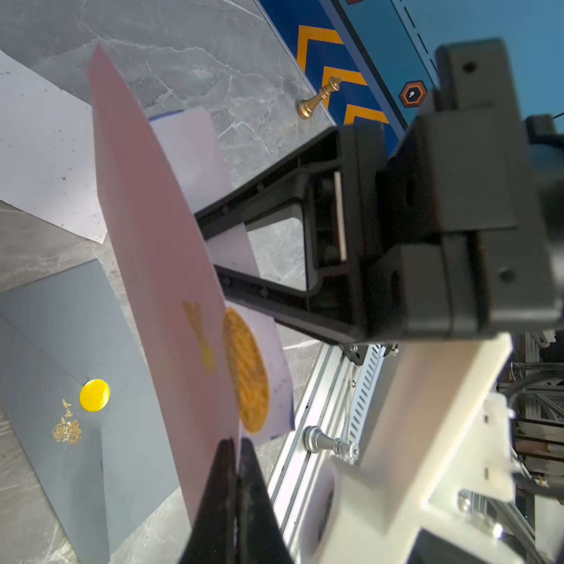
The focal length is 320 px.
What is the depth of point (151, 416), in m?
0.30
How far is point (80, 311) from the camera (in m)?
0.28
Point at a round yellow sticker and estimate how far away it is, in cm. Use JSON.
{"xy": [95, 390], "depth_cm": 27.8}
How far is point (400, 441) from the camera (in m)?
0.10
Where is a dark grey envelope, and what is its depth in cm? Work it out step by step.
Location: (51, 337)
Opposite edges: (27, 285), (137, 525)
Size in the image = √((137 - 27)² + (525 - 285)²) = 264 px
Real size ≈ 21.7 cm
Distance = focal length · real size / size in the image = 320 · 21.7 / 264 = 26.3 cm
